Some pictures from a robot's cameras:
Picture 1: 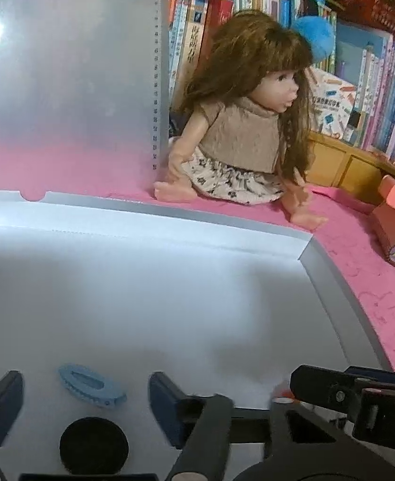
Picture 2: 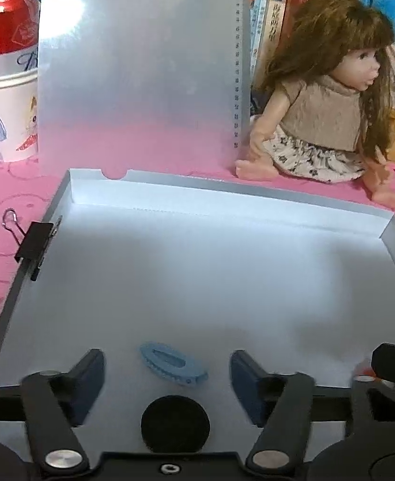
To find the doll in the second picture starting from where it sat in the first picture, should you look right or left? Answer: Right
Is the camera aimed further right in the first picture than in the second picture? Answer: Yes
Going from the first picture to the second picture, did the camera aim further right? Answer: No
